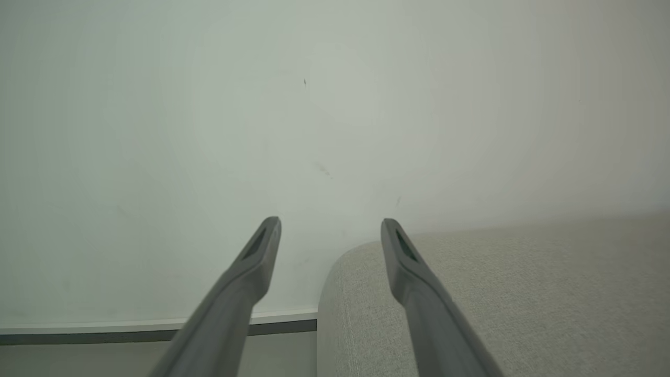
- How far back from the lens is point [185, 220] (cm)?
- around 54.0 cm
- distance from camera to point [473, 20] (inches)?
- around 17.0 in
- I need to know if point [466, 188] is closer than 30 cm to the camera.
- nope
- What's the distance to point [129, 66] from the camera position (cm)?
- around 42.6 cm
